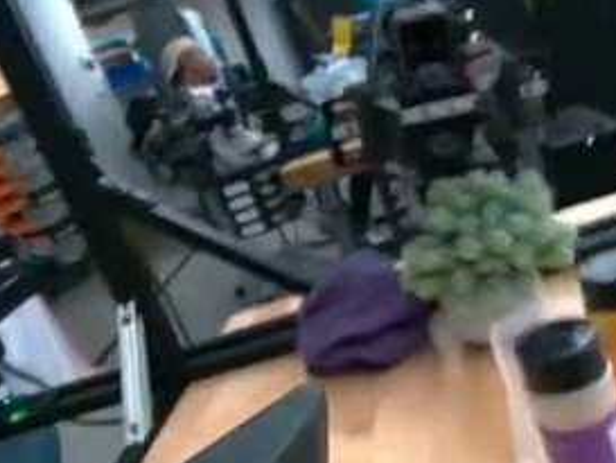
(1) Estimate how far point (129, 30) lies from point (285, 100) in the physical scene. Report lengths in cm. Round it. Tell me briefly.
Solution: Point (285, 100) and point (129, 30) sit about 230 centimeters from each other.
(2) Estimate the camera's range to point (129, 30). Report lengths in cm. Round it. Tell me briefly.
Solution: The distance between the lens and point (129, 30) is 476 centimeters.
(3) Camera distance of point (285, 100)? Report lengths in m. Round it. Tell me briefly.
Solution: The camera is separated from point (285, 100) by 2.81 meters.
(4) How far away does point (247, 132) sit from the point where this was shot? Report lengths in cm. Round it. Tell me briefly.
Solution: The camera sees point (247, 132) at a depth of 280 centimeters.
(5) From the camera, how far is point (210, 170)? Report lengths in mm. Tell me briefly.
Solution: Point (210, 170) sits 2717 millimeters from the camera.
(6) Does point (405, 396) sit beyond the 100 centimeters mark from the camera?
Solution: No
